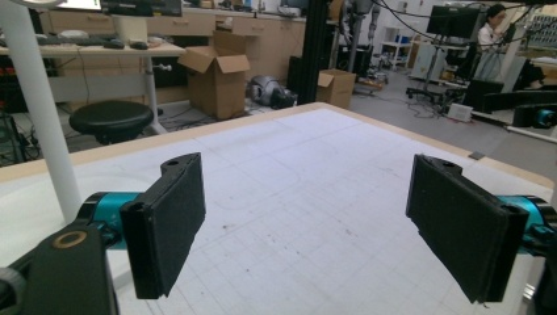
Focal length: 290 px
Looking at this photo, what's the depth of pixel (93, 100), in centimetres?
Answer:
182.5 centimetres
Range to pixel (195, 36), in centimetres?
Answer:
268.1 centimetres
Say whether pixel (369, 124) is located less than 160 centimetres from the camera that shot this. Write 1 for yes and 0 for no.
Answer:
1
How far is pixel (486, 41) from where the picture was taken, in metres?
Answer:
3.169 metres
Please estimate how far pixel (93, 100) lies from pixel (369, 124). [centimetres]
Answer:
182.3 centimetres
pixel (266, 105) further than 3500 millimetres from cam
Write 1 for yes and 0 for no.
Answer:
0
